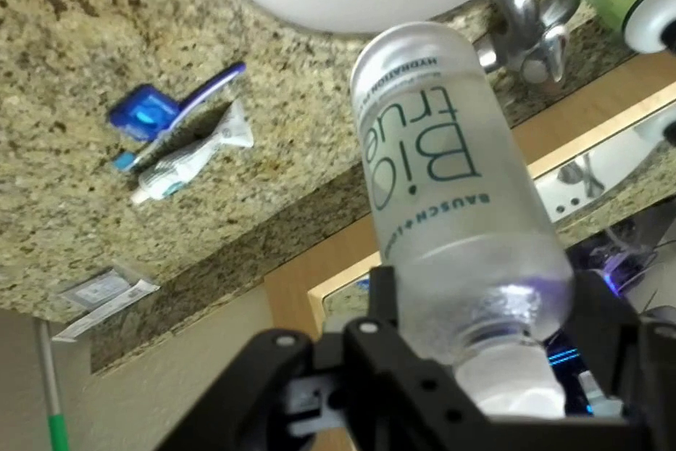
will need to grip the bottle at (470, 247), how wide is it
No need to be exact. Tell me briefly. The bottle at (470, 247): about 53 mm.
